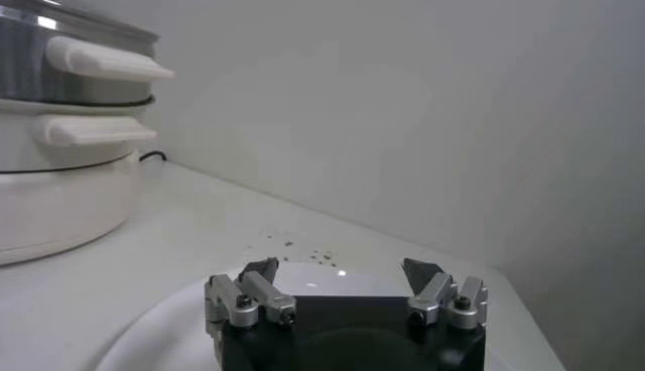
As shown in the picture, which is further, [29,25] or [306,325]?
[29,25]

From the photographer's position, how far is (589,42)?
44.4 centimetres

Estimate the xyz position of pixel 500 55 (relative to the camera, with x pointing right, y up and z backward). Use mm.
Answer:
(252, 189, -473)

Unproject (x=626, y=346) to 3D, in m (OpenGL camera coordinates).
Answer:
(0.487, -0.258, -0.533)

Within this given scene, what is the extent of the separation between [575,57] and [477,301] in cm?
46.6

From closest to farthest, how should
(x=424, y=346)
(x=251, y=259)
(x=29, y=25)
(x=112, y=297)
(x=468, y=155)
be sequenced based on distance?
(x=424, y=346) < (x=29, y=25) < (x=112, y=297) < (x=251, y=259) < (x=468, y=155)

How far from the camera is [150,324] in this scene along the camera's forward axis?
24.2cm

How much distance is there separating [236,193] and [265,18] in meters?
0.298

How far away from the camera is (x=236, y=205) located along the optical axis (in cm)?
53.7

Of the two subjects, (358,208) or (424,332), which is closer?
(424,332)

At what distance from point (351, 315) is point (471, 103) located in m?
0.443

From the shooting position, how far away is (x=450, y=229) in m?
0.551

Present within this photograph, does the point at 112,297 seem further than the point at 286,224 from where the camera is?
No

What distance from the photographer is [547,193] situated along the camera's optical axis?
19.73 inches

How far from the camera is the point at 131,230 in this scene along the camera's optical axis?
39.2 cm

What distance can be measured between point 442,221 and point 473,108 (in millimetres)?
186

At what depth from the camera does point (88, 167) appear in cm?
30.6

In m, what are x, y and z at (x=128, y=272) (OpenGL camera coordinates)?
(-0.195, -0.084, -0.323)

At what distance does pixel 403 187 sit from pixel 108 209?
41.5cm

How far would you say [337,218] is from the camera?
0.592 m

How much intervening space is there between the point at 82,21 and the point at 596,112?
607 mm

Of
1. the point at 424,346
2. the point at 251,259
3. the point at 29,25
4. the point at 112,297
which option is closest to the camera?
the point at 424,346

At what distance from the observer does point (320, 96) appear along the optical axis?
0.549 metres
